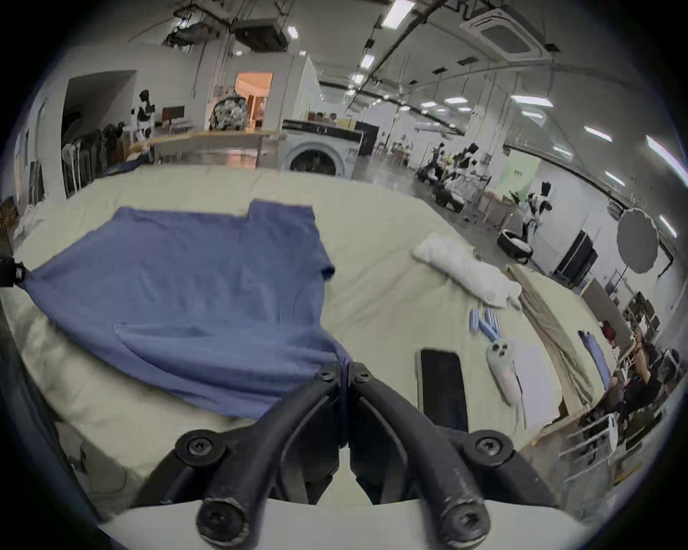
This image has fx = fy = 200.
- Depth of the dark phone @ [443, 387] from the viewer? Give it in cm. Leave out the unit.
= 25
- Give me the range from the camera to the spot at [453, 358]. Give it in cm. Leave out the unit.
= 29
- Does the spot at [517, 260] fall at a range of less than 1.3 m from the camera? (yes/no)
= No.
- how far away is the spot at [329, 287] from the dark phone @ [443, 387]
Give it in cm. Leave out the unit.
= 26
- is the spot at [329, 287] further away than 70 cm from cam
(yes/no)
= No.
